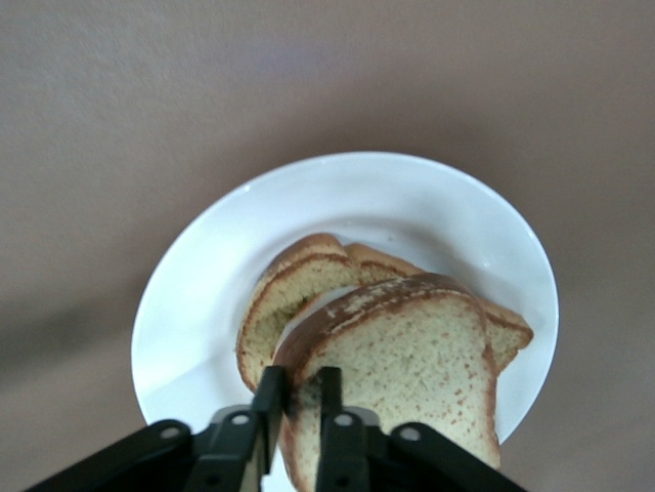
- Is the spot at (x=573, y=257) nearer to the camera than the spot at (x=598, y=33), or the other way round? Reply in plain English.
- Between the spot at (x=598, y=33) and the spot at (x=573, y=257), the one more in the foreground is the spot at (x=598, y=33).
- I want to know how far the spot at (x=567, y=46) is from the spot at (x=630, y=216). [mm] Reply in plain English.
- The distance separating the spot at (x=567, y=46) and the spot at (x=630, y=216) is roughly 110 mm.
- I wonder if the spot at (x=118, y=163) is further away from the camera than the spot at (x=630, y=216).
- No.
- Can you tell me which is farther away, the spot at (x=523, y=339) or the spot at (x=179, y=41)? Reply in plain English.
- When the spot at (x=523, y=339) and the spot at (x=179, y=41) are compared by camera distance, the farther is the spot at (x=523, y=339).
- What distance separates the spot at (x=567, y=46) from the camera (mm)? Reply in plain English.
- The camera sees the spot at (x=567, y=46) at a depth of 197 mm.
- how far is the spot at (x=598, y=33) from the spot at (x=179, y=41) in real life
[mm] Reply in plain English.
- A string stretched from the spot at (x=179, y=41) to the spot at (x=598, y=33) would measure 203 mm.
